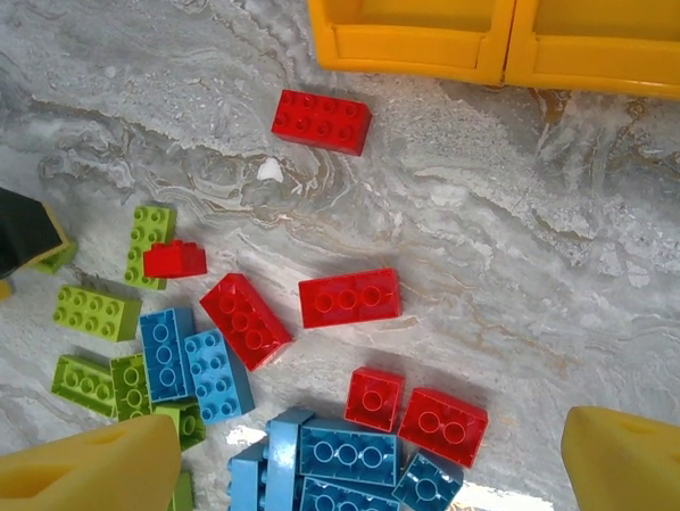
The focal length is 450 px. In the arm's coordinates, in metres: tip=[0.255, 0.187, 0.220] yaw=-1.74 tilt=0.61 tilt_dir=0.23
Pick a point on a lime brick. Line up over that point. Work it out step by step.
Lime brick: pixel (105, 315)
Spot straight below the gripper: (451, 350)
Error right in the image ≈ -0.263 m
Error up in the image ≈ 0.028 m
Image right, in the arm's axes = (cos(yaw), sin(yaw)) = (cos(-1.74), sin(-1.74)) = (-0.168, -0.986)
Image up, in the arm's axes = (-sin(yaw), cos(yaw)) = (0.986, -0.168)
Move = error right × image right + error up × image up = -0.263 × (-0.168, -0.986) + 0.028 × (0.986, -0.168) = (0.072, 0.255) m
Goal = tip + move = (0.255, 0.187) + (0.072, 0.255) = (0.327, 0.442) m
Length of the move = √(0.072² + 0.255²) = 0.265 m
Lined up already (within 0.02 m)? 0.265 ≥ 0.02, so no
